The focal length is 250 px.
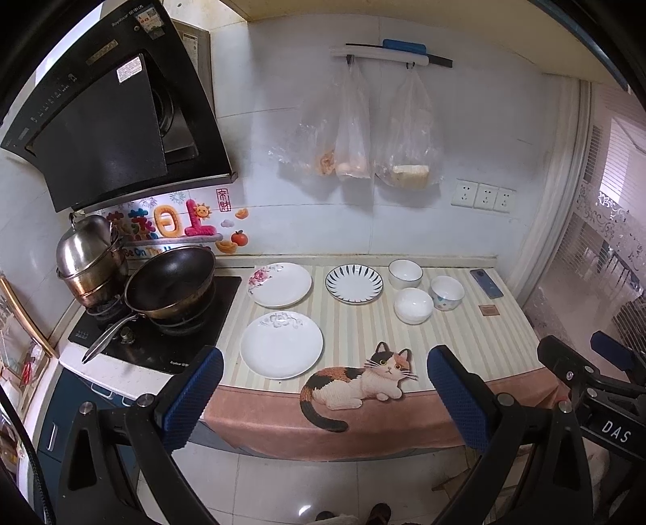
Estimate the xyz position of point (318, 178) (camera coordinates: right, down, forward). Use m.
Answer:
(-0.022, -0.285, 0.696)

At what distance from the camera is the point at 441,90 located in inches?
19.52

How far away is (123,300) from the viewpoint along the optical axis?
2.267 ft

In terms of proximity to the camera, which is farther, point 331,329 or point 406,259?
point 406,259

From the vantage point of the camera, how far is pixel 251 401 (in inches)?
19.69

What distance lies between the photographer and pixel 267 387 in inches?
20.98

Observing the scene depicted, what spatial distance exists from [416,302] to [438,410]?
1.066ft

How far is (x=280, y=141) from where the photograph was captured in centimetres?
55.6

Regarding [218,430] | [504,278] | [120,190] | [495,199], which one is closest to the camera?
[218,430]

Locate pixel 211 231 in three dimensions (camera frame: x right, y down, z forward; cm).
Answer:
(-40.3, -15.6, 80.7)

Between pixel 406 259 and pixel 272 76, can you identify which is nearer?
pixel 272 76

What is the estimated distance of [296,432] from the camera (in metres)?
0.46

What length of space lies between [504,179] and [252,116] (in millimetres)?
833

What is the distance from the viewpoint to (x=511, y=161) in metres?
0.60

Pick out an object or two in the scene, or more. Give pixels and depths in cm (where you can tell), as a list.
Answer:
- black wok (170, 283): 70.8 cm
- patterned bowl (446, 293)
- small brown card (487, 310): 70.5 cm
- phone (485, 283): 80.7 cm
- steel pot (87, 259)
- striped counter cloth (477, 339): 61.7 cm

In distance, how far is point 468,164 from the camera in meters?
0.64

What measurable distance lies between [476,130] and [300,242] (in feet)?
2.28

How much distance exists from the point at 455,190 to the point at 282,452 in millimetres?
943
